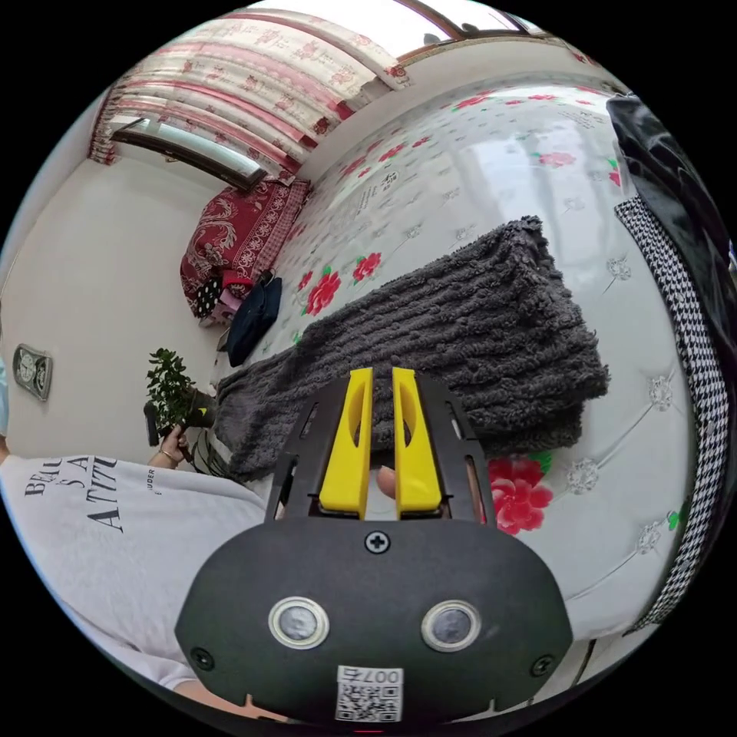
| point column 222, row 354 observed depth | 1365 mm. |
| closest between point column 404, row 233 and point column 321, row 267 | Point column 404, row 233. |
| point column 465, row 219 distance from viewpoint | 302 mm. |
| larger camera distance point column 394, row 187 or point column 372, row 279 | Point column 394, row 187. |
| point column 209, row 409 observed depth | 1003 mm. |
